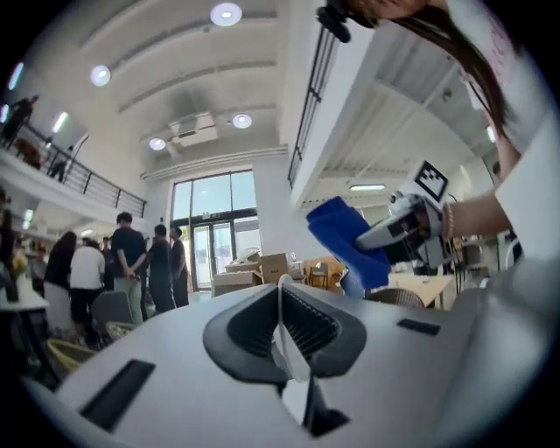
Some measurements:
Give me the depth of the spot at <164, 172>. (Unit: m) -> 4.234 metres
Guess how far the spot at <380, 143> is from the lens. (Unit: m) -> 1.897 metres
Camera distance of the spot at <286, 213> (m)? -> 4.487 metres
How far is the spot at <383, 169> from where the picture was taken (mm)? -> 2787 millimetres
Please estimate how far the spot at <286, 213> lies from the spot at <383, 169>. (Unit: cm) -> 319.0 centimetres
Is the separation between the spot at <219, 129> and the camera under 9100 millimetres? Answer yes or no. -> Yes
